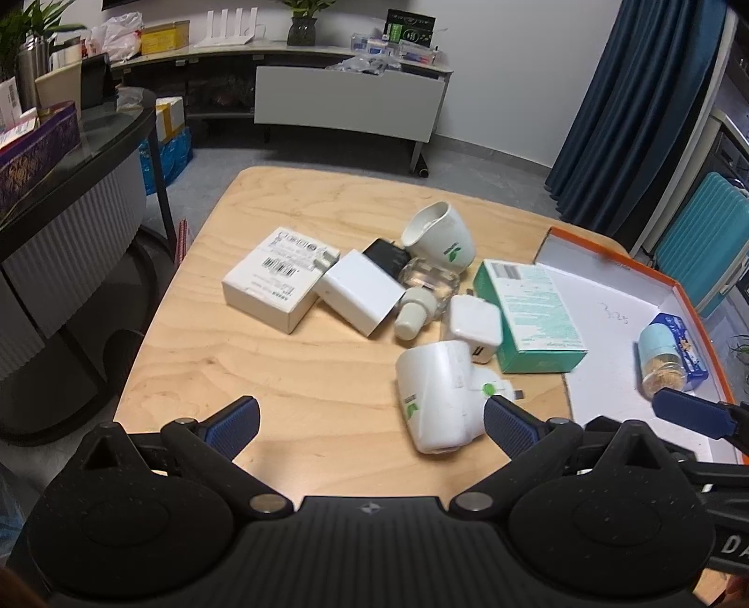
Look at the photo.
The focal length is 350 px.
[request] For this image, determine the depth of the white cube charger @ (472,319). Use centimetres.
[reply] 24.0 cm
[request] For a two-finger grasp, how wide is the large white travel adapter @ (355,288) (centimetres)?
[reply] 5.0 cm
[request] Where along the depth axis is the large white travel adapter @ (355,288), counting from the camera (centimetres)?
[reply] 23.4 cm
